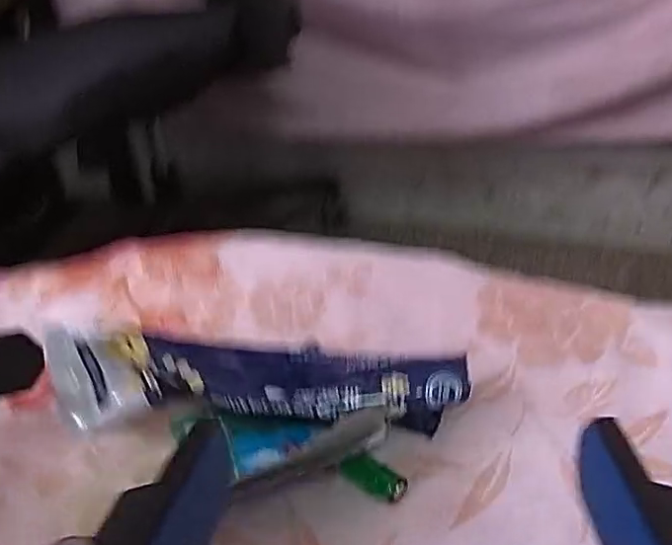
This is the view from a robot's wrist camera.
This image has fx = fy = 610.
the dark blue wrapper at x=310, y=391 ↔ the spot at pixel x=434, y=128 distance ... 835 mm
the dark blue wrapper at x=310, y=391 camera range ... 192 mm
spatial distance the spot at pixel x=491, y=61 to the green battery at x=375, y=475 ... 830 mm
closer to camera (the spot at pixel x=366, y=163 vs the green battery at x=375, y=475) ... the green battery at x=375, y=475
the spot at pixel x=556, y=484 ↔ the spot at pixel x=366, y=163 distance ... 1024 mm
